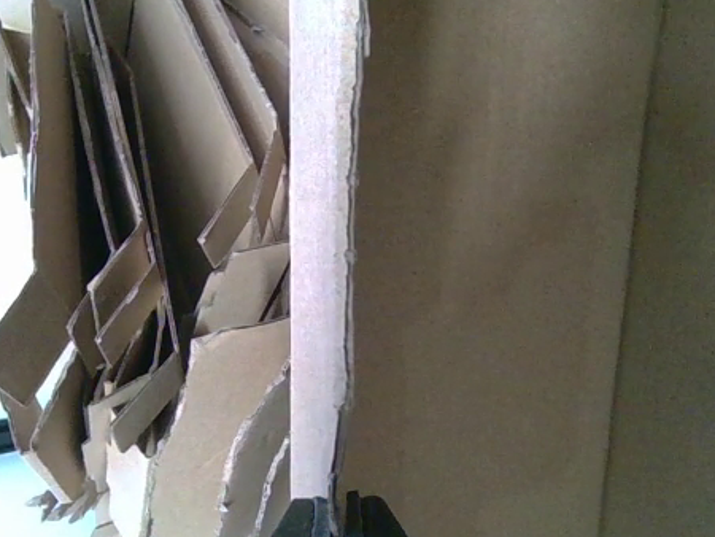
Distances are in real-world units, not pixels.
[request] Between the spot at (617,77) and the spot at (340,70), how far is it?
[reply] 9.5 centimetres.
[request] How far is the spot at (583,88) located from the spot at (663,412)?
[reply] 7.9 centimetres.
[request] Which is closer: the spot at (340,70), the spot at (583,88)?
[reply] The spot at (340,70).
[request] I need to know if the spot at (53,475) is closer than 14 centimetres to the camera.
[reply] No.
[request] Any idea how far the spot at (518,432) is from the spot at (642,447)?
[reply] 3.6 centimetres.
